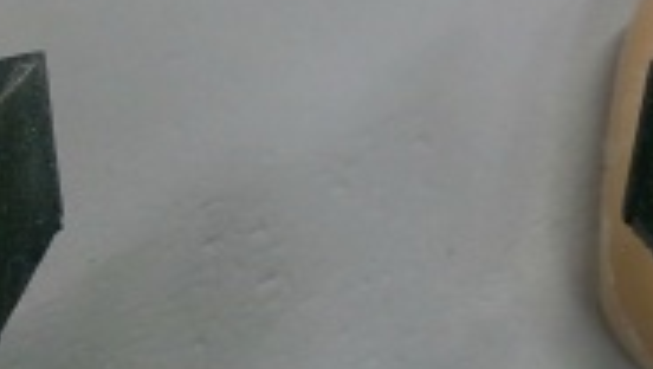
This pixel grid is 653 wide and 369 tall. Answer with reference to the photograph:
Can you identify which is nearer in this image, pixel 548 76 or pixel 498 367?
pixel 498 367

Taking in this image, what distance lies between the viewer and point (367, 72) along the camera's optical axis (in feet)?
0.510

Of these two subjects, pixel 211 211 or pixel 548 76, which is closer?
pixel 211 211

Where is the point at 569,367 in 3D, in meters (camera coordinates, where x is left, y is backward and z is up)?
(-0.043, -0.141, -0.032)

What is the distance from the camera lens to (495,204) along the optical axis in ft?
0.491

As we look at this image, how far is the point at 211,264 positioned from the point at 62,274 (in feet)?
0.084

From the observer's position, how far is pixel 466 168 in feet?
0.496

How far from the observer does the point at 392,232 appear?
0.144 metres

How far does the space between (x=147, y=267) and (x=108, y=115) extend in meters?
0.030

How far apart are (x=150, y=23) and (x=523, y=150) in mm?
79

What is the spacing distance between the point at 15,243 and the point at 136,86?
0.199 feet

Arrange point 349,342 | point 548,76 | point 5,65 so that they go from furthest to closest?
point 548,76
point 349,342
point 5,65

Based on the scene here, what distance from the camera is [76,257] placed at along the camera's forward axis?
0.436 feet

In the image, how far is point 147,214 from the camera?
138mm

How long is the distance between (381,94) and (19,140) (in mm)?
80

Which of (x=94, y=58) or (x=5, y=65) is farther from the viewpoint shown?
(x=94, y=58)

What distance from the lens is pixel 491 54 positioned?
0.161 metres

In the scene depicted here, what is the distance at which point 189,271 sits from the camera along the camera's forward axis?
13.5cm

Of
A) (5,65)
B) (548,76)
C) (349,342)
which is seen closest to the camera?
(5,65)

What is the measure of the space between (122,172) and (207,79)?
0.025 meters

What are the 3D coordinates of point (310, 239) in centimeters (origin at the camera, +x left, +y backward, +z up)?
(0.3, -14.1, -1.0)

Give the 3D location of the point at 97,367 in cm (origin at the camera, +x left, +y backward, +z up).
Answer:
(3.8, -12.8, -3.0)

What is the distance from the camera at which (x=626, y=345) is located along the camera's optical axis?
0.143 meters
